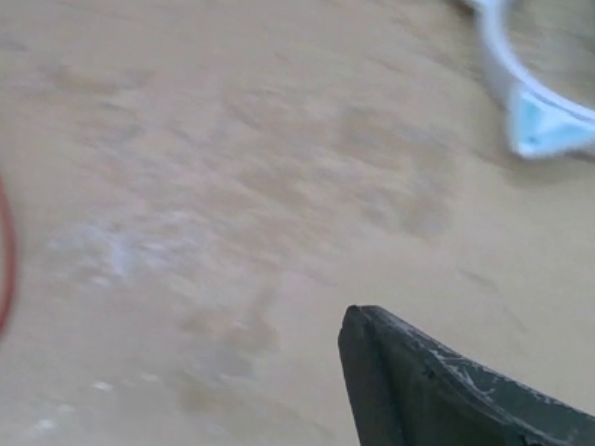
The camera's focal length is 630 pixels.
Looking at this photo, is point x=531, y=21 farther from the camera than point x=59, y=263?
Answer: yep
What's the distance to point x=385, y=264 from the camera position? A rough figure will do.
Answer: 34 cm, roughly.
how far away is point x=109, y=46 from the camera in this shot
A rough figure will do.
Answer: Depth: 38 cm.
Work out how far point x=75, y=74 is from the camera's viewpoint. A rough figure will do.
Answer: I'd say 37 cm.
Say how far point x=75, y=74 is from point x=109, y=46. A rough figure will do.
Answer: They're about 3 cm apart.
